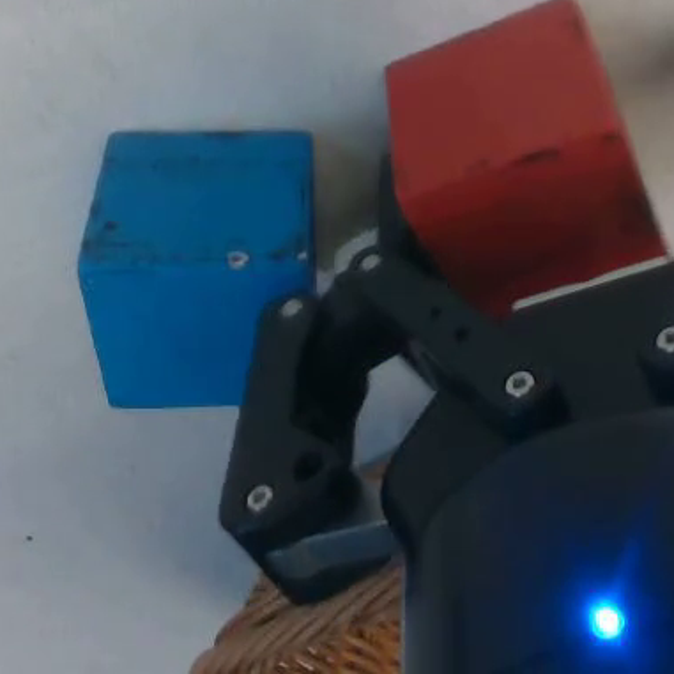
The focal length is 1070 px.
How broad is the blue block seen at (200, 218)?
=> approx. 50 mm
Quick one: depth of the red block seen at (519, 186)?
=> approx. 206 mm
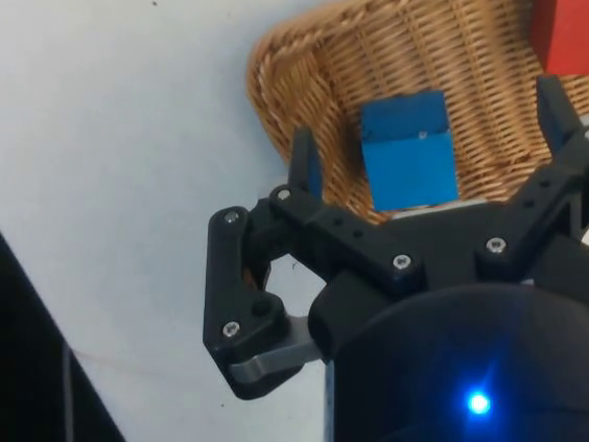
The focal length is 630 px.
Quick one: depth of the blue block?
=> approx. 349 mm
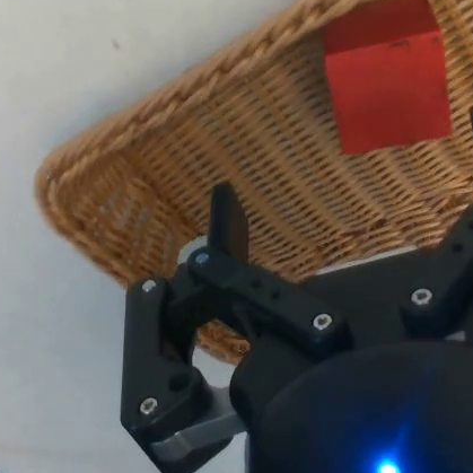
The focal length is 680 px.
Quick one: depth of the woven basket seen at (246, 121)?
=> approx. 367 mm
